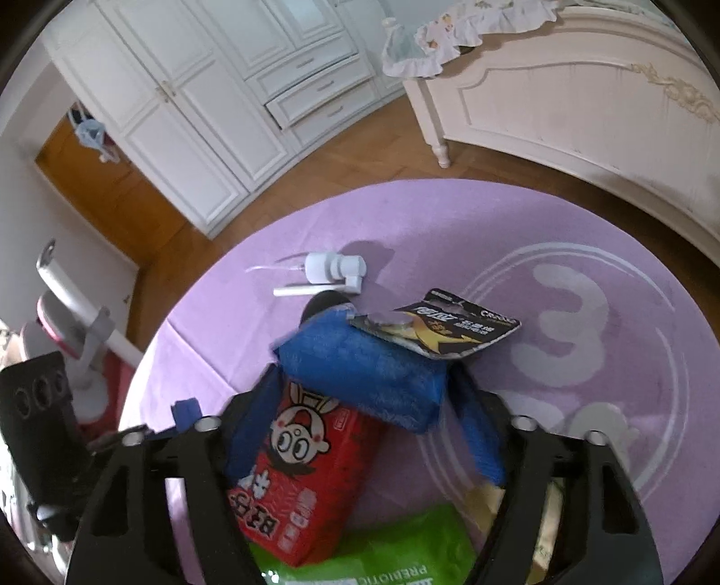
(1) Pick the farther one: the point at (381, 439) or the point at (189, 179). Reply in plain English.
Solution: Of the point at (381, 439) and the point at (189, 179), the more remote from the camera is the point at (189, 179).
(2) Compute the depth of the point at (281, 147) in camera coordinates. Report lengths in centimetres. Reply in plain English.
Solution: Relative to the camera, the point at (281, 147) sits at a depth of 169 cm.
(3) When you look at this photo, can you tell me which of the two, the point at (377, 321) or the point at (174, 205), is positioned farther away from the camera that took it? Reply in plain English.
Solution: Of the point at (377, 321) and the point at (174, 205), the camera is farther from the point at (174, 205).
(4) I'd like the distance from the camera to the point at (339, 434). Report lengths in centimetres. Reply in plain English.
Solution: The scene depth at the point at (339, 434) is 11 cm.
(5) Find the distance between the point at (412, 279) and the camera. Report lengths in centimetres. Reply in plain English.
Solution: The distance between the lens and the point at (412, 279) is 17 cm.
